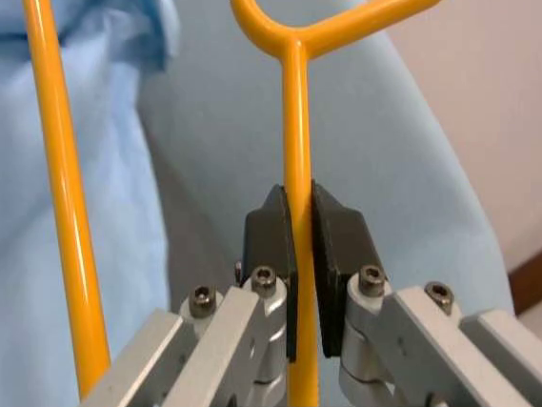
From the surface at x=529, y=110, how far is the surface at x=269, y=277? In meters, please.
=> It's about 0.638 m.
From the surface at x=327, y=183, how far is the surface at x=383, y=172? In meters, please.
=> It's about 0.082 m.
From the surface at x=321, y=94, how far is the surface at x=527, y=10? In meters, please.
=> It's about 0.367 m.
How far is the surface at x=527, y=10 from me, looking through this camera? In meters, please.
=> Estimated at 0.505 m.
Which is closer to where the photo was taken from, the surface at x=321, y=94 or the surface at x=529, y=110?
=> The surface at x=321, y=94 is the nearer one.
From this vantage point, how far off is the surface at x=210, y=53? In meters, please.
=> Roughly 0.464 m from the viewpoint.
Estimate the camera's range to the surface at x=269, y=277. In meters, please.
=> 0.088 m or so.
The surface at x=327, y=183 — depth? In meters, please.
=> About 0.466 m.
